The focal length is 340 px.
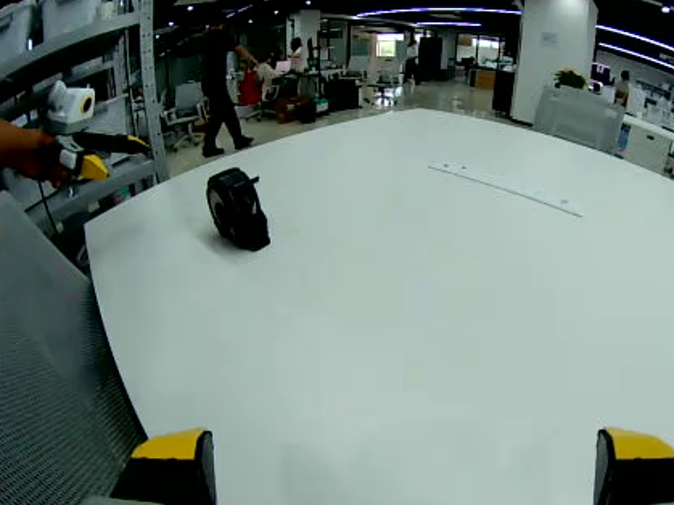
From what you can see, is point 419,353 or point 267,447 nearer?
point 267,447

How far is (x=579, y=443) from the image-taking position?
0.521 ft

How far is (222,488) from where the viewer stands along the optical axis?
0.558 feet

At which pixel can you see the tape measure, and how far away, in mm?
(237, 208), 387 mm

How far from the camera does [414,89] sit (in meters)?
5.37

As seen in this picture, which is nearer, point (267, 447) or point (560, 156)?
point (267, 447)

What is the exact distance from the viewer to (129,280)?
0.38 metres

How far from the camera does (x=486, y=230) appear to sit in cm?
40.4

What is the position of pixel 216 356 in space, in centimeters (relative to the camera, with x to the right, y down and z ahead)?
(-10.5, 8.4, 26.8)

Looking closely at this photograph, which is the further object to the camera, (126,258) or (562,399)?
(126,258)

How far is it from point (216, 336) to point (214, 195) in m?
0.19

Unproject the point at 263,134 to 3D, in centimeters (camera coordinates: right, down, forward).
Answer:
(-97.4, -147.4, 405.2)

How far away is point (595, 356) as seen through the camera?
216 millimetres

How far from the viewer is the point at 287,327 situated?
0.952 feet

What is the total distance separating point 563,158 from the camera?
0.69 metres

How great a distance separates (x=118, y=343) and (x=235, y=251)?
180mm

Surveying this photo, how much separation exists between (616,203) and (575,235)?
0.748 ft

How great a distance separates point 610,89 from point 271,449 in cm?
619.1
